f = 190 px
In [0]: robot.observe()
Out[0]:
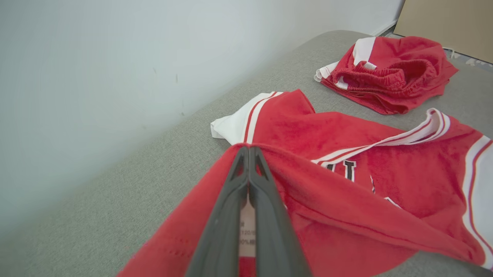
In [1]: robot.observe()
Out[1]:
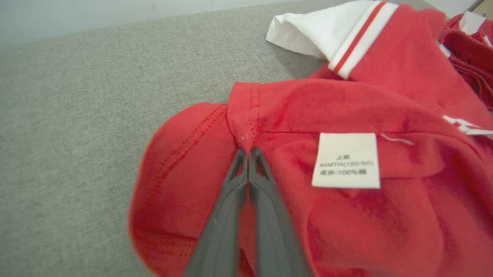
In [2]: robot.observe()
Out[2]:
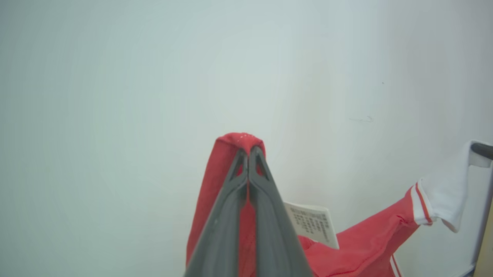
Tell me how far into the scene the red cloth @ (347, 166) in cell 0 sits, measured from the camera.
18.5 cm
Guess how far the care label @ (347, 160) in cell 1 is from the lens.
8.8 cm
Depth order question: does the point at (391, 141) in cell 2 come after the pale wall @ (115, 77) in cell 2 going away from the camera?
yes
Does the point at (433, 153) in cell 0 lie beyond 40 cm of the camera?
no
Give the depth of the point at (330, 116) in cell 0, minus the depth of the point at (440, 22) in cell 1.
9.0 cm
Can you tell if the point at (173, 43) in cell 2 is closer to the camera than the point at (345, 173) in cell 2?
yes
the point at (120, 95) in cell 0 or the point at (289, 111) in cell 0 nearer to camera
the point at (289, 111) in cell 0
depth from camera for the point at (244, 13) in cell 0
43.7 cm
